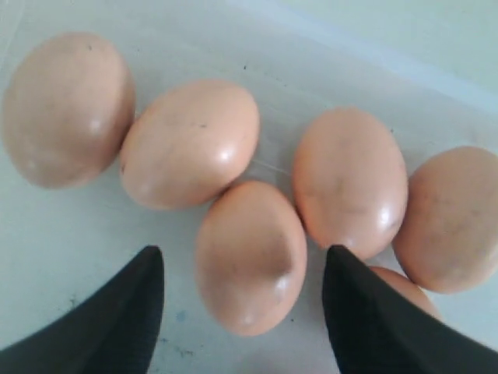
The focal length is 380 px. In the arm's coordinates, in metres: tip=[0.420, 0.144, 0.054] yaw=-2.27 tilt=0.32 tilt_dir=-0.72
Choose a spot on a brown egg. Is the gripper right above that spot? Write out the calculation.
Brown egg: pixel (68, 113)
Spot straight below the gripper: (245, 264)
Offset right in the picture ~ -0.058 m
Offset up in the picture ~ 0.049 m
Picture right, in the arm's axes = (cos(yaw), sin(yaw)) = (cos(-2.27), sin(-2.27)) = (-0.644, -0.765)
Picture up, in the arm's axes = (-sin(yaw), cos(yaw)) = (0.765, -0.644)
Move = offset right * picture right + offset up * picture up = -0.058 * (-0.644, -0.765) + 0.049 * (0.765, -0.644) = (0.075, 0.013) m
Target = tip + move = (0.420, 0.144) + (0.075, 0.013) = (0.495, 0.157) m
Length of the move = sqrt(0.075**2 + 0.013**2) = 0.076 m
Lined up (within 0.02 m)? 0.076 >= 0.02, so no
